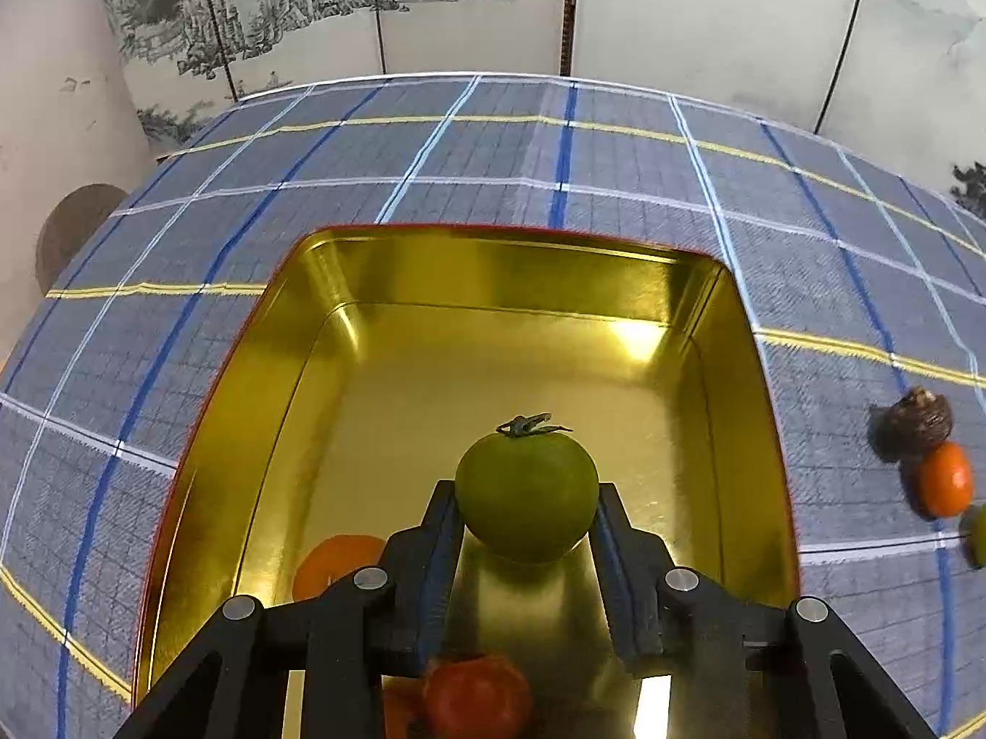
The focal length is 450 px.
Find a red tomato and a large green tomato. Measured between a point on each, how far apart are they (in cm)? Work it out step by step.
Red tomato: at (477, 700), depth ≈ 9.4 cm
Large green tomato: at (526, 494), depth ≈ 10.1 cm
Difference in the image plane ≈ 5.9 cm
Depth difference = 10.1 - 9.4 = 0.7 cm
Total distance = √(difference in the image plane² + depth difference²) = √(5.9² + 0.7²) = 5.9 cm
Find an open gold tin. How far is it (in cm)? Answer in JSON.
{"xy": [754, 395], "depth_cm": 13.0}
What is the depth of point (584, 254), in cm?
16.9
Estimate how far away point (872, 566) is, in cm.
13.3
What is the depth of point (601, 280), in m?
0.179
